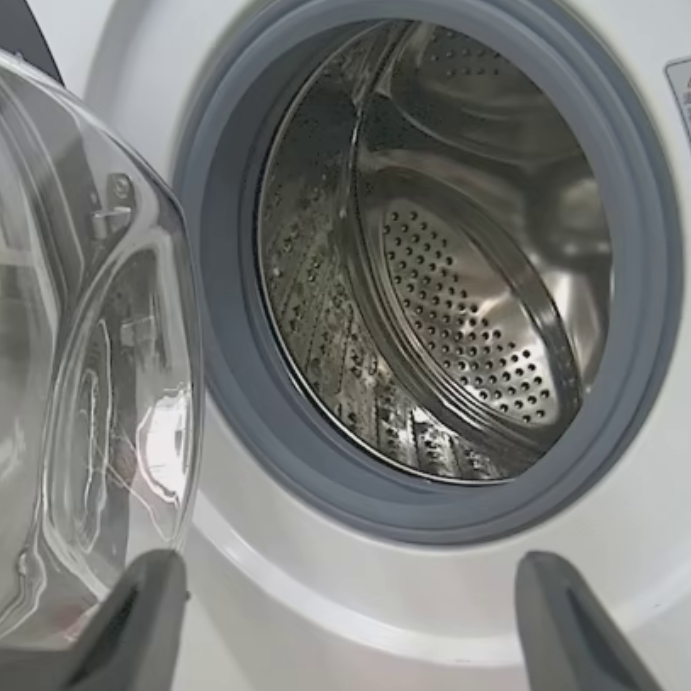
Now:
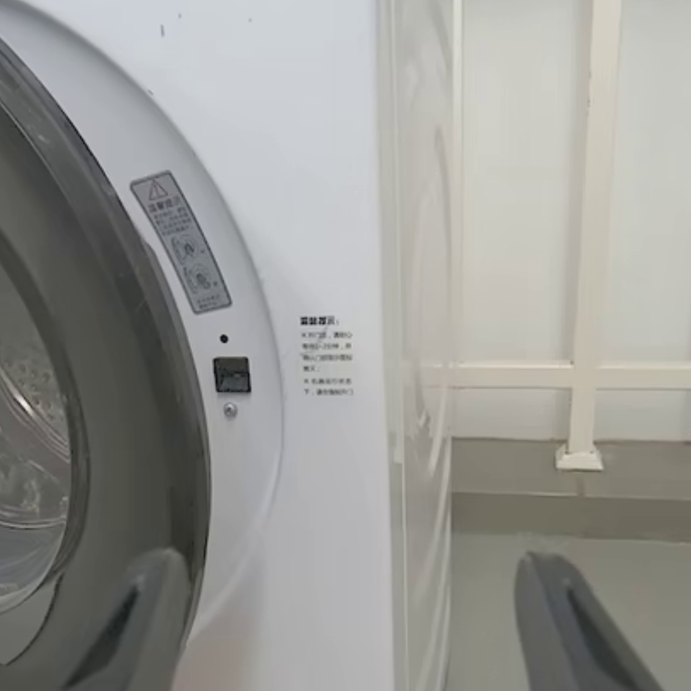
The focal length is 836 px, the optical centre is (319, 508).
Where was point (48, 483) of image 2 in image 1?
[464, 424]
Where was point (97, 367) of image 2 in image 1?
[619, 299]
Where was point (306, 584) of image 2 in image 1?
out of view
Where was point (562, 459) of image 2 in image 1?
out of view
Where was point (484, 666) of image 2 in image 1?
out of view
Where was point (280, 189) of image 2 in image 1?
out of view
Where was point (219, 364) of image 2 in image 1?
out of view
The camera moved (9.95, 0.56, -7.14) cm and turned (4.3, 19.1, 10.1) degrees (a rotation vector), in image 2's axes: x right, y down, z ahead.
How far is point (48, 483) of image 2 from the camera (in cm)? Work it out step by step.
Same point in image 1: (464, 424)
Lens distortion: small
Without the rotation = (464, 424) rotated by (-4.3, -19.1, -10.1) degrees = (173, 488)
Disparity in x = 173 − 48 = 125 px
Pixels from centre = 173 − 319 = -146 px
Depth = (focal length × move right − pixels from centre × move ahead) / disparity = (836 × 9.95 − (-146) × (-7.14)) / 125 = (8318.2 − 1042.44) / 125 = 7275.76 / 125 = 58.2 cm
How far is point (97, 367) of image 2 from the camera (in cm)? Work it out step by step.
Same point in image 1: (619, 299)
Lens distortion: small
Without the rotation = (619, 299) rotated by (-4.3, -19.1, -10.1) degrees = (295, 352)
Disparity in x = 295 − 97 = 198 px
Pixels from centre = 295 − 319 = -24 px
Depth = (focal length × move right − pixels from centre × move ahead) / disparity = (836 × 9.95 − (-24) × (-7.14)) / 198 = (8318.2 − 171.36) / 198 = 8146.84 / 198 = 41.1 cm
